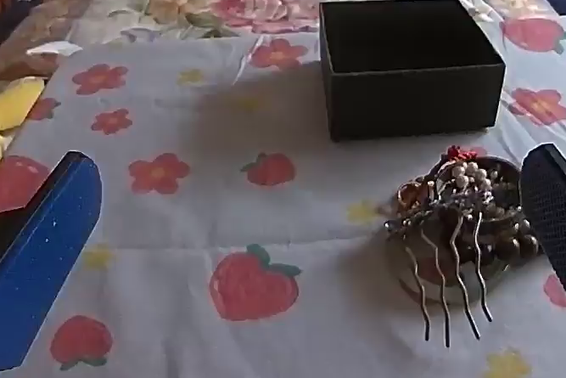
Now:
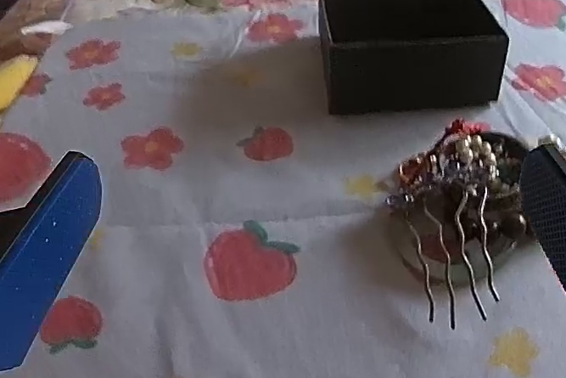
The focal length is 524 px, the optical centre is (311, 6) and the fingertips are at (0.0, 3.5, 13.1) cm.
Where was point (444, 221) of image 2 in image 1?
[440, 244]
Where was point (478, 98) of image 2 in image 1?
[475, 124]
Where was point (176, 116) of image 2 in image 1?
[182, 142]
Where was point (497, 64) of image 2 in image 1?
[494, 91]
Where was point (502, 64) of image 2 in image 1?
[499, 89]
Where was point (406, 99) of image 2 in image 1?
[405, 125]
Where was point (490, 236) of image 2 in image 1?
[484, 259]
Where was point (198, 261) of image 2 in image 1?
[203, 283]
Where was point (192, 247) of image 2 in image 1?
[198, 270]
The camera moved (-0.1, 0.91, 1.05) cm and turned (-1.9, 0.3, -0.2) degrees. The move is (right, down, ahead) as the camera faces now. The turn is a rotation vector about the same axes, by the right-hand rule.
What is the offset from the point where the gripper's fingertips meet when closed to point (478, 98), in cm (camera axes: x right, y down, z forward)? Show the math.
Same point in image 1: (475, 124)
Lens distortion: small
Without the rotation = (475, 124) rotated by (1.9, -0.3, 0.2) degrees = (470, 106)
Parallax in x = 470 - 478 = -8 px, too small to triangulate
Depth ~ 36.5 cm
Right of the camera ~ 12.2 cm
Down from the camera ~ 6.8 cm
Offset = (right, down, depth) - fingertips = (12.2, 6.8, 36.5) - (0.0, 3.5, 13.1) = (12.2, 3.3, 23.4) cm
If I closed now, would that point be between the fingertips? no
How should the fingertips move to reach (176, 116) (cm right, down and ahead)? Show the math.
Same point in image 1: (182, 142)
Lens distortion: small
Without the rotation = (182, 142) rotated by (1.9, -0.3, 0.2) degrees = (180, 123)
Parallax in y = 123 - 116 = 7 px, too small to triangulate
Depth ~ 36.5 cm
Right of the camera ~ -9.8 cm
Down from the camera ~ 8.0 cm
Offset = (right, down, depth) - fingertips = (-9.8, 8.0, 36.5) - (0.0, 3.5, 13.1) = (-9.8, 4.5, 23.4) cm
If I closed now, would that point be between the fingertips? no
